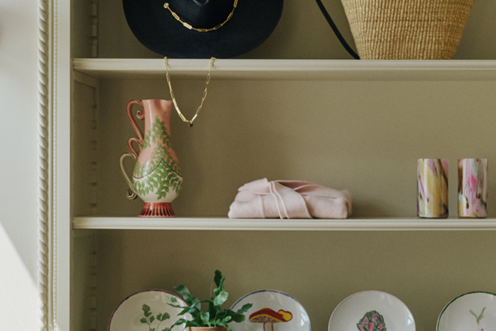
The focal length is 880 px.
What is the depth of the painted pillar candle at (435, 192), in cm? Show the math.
Endpoints: (432, 158), (432, 218)
Real size ≈ 16.7 cm
Size in the image = 218 - 158 = 60 px
Depth = focal length · real size / size in the image = 880 · 16.7 / 60 = 244.9 cm
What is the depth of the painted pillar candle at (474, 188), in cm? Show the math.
Endpoints: (472, 158), (472, 217)
Real size ≈ 16.6 cm
Size in the image = 217 - 158 = 59 px
Depth = focal length · real size / size in the image = 880 · 16.6 / 59 = 247.6 cm
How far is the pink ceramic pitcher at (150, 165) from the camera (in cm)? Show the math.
Endpoints: (141, 100), (157, 216)
Real size ≈ 33.7 cm
Size in the image = √((157 - 141)² + (216 - 100)²) = 117 px
Depth = focal length · real size / size in the image = 880 · 33.7 / 117 = 253.5 cm
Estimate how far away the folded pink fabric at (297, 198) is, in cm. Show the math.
Endpoints: (234, 198), (352, 198)
Real size ≈ 33.1 cm
Size in the image = 352 - 234 = 118 px
Depth = focal length · real size / size in the image = 880 · 33.1 / 118 = 246.8 cm
